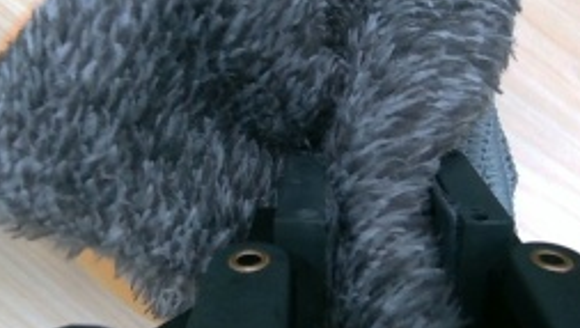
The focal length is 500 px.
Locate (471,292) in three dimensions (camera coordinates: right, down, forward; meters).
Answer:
(0.028, 0.020, 0.076)

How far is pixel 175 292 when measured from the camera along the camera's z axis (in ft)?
0.35

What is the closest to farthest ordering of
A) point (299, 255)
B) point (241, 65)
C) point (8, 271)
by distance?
point (299, 255) → point (241, 65) → point (8, 271)

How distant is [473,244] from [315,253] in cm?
2.4

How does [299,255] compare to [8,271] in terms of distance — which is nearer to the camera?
[299,255]

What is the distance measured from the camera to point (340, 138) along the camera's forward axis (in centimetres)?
9.4

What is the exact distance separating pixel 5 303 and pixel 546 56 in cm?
25.9

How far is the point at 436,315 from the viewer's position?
0.248 feet

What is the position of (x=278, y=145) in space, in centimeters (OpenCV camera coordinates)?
(-0.2, -0.4, 10.9)

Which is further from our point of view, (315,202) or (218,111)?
(218,111)

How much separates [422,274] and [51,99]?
7.3cm

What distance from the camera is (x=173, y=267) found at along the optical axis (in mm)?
102

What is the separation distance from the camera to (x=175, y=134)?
102 millimetres

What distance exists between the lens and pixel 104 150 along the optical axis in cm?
9.8

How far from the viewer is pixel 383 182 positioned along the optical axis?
8.7 cm

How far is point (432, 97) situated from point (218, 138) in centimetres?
4.4

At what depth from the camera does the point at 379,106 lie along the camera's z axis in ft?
0.30
